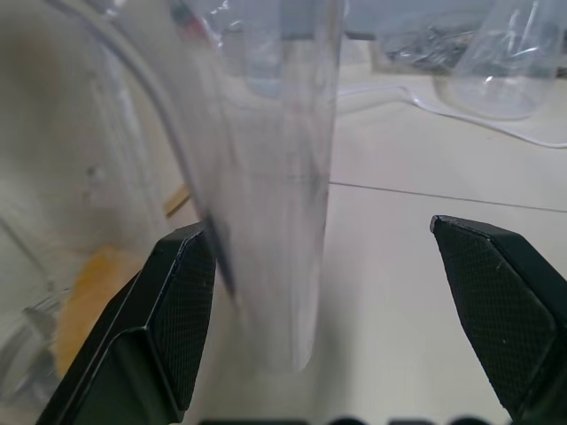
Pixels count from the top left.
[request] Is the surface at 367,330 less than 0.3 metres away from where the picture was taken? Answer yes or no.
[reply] yes
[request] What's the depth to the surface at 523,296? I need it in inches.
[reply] roughly 2.5 inches
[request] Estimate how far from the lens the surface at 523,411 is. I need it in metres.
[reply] roughly 0.064 metres
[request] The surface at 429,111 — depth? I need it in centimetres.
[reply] roughly 35.7 centimetres
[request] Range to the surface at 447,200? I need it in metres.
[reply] roughly 0.253 metres
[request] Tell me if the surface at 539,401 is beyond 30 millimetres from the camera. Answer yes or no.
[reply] yes
